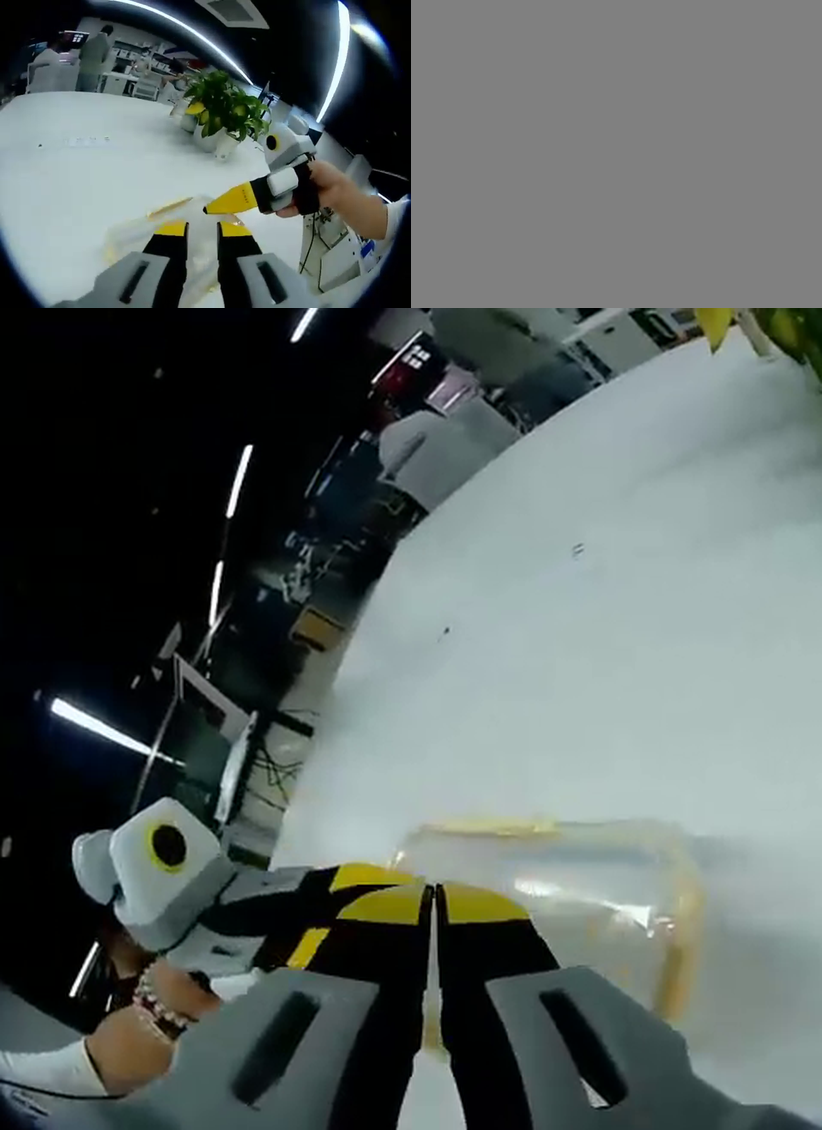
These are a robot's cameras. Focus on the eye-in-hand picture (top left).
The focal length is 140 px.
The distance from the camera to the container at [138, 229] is 0.174 m.
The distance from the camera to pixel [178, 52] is 4.520 m.
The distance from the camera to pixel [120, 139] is 0.336 m.
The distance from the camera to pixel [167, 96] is 2.338 m.
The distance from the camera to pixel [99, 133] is 0.304 m.
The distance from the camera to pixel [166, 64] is 4.580 m.
